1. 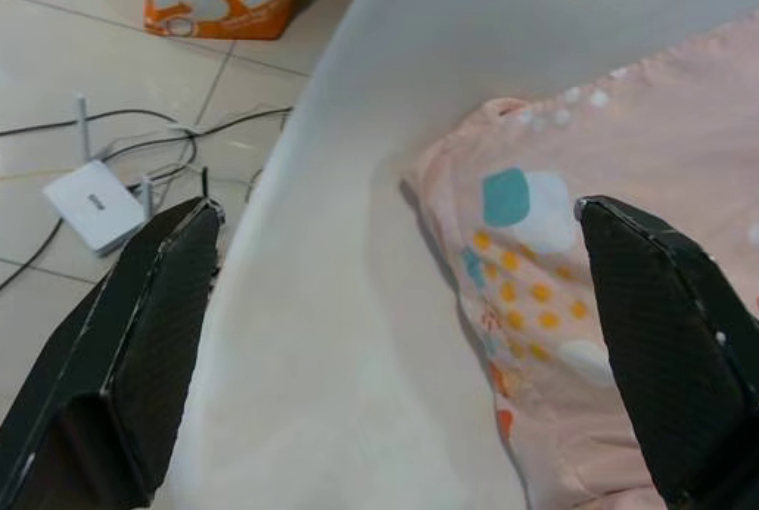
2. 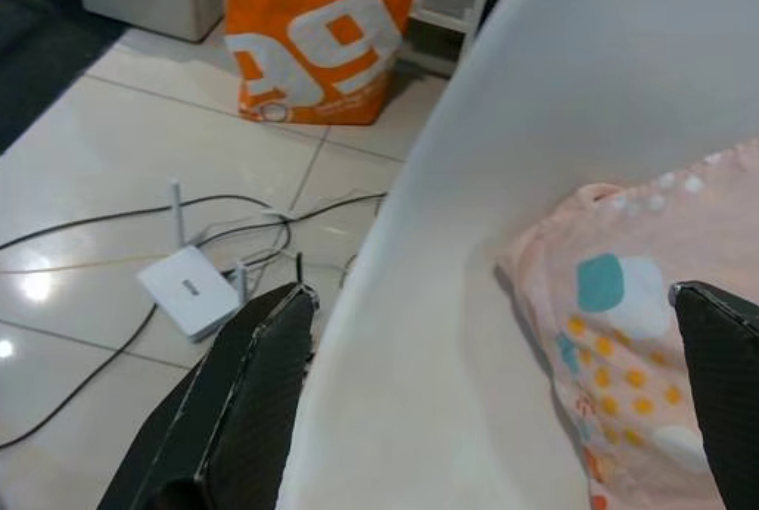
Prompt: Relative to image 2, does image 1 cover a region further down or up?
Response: down

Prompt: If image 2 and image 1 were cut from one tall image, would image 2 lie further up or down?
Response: up

